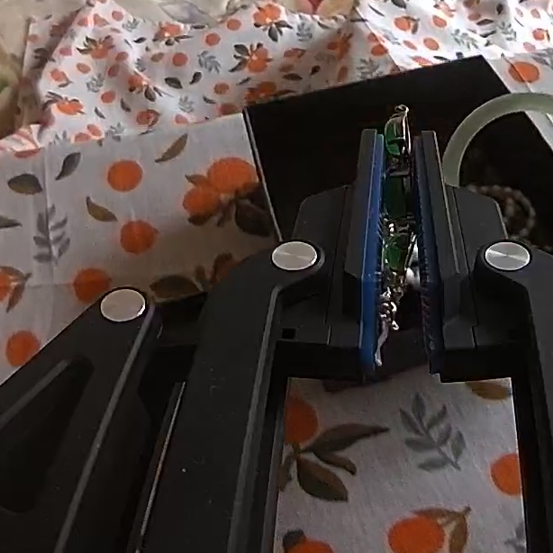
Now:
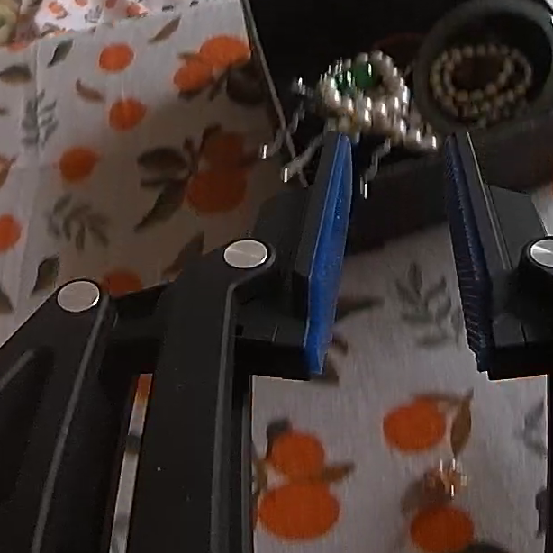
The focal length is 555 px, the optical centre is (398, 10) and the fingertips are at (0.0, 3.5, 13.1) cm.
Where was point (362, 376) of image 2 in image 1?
[368, 494]
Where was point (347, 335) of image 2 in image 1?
[354, 459]
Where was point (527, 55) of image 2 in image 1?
[530, 197]
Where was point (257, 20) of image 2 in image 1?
[259, 144]
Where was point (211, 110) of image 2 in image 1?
[220, 237]
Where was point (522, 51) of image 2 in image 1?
[525, 193]
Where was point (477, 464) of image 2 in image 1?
out of view
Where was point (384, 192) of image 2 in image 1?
[390, 343]
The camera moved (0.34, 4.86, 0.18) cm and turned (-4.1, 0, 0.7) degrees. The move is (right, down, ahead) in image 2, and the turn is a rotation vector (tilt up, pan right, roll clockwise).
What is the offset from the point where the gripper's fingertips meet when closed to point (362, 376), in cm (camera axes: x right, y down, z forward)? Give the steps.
In image 1: (368, 494)
Lens distortion: too large to triangulate
Depth ≈ 16.9 cm
Right of the camera ≈ -1.3 cm
Down from the camera ≈ 13.2 cm
From the fingertips = (right, down, depth) - fingertips = (-1.3, 13.2, 16.9) - (0.0, 3.5, 13.1) = (-1.3, 9.7, 3.8) cm
Between the fingers? no
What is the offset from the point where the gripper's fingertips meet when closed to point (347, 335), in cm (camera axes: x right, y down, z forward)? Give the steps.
In image 1: (354, 459)
Lens distortion: too large to triangulate
Depth ≈ 18.1 cm
Right of the camera ≈ -1.9 cm
Down from the camera ≈ 12.1 cm
From the fingertips = (right, down, depth) - fingertips = (-1.9, 12.1, 18.1) - (0.0, 3.5, 13.1) = (-1.9, 8.6, 5.0) cm
Between the fingers? no
